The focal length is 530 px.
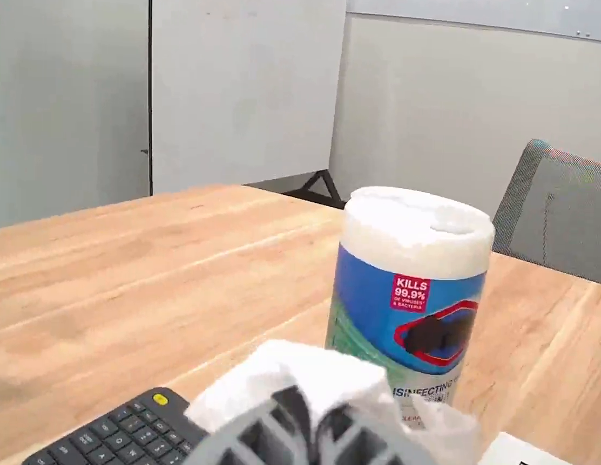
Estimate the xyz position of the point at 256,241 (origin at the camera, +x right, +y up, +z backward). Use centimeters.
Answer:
(-7.2, -1.3, -86.7)

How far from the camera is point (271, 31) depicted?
2433 mm

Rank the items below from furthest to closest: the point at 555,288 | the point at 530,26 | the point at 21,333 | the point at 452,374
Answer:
the point at 530,26, the point at 555,288, the point at 21,333, the point at 452,374

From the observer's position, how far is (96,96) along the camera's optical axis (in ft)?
6.982

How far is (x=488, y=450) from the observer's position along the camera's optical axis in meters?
0.440

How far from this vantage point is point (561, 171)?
3.427 feet

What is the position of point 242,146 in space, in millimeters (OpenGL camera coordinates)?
(-277, 418, -2524)

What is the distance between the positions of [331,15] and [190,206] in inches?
81.14

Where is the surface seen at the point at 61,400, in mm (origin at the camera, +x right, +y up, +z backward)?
(-215, -150, -454)

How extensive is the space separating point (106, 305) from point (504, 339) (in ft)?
1.607

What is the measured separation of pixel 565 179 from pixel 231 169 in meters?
1.724

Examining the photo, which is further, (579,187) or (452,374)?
(579,187)

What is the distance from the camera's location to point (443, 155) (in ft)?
9.002

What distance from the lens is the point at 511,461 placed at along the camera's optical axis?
16.85 inches

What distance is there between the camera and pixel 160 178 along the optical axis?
2210 mm

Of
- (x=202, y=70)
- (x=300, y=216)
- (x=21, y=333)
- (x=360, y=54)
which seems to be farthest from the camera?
(x=360, y=54)

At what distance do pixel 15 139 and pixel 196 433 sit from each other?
1.888 metres

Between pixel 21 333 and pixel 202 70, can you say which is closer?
pixel 21 333

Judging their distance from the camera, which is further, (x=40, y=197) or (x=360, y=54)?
(x=360, y=54)

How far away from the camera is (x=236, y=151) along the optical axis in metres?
2.499

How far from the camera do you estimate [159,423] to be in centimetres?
41.0

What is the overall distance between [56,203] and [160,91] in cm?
62.7

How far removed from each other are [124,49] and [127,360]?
1.958m
